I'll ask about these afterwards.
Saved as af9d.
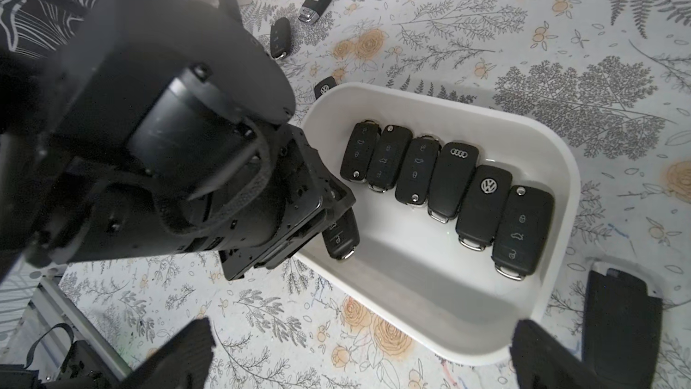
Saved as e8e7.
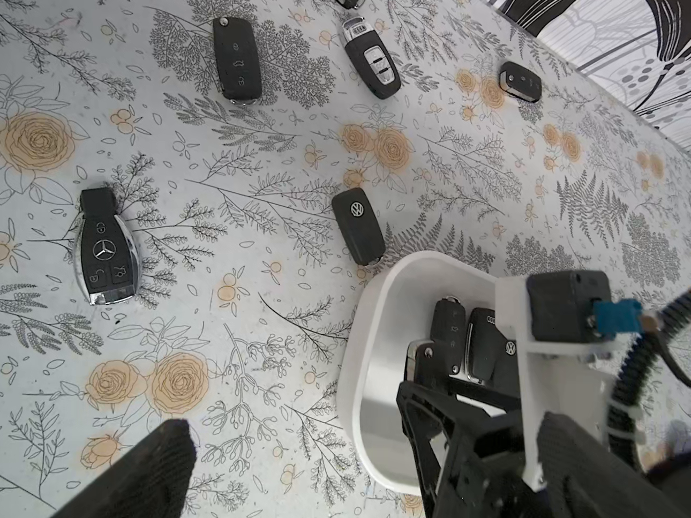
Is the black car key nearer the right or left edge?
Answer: Left.
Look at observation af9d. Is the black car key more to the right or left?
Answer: Right.
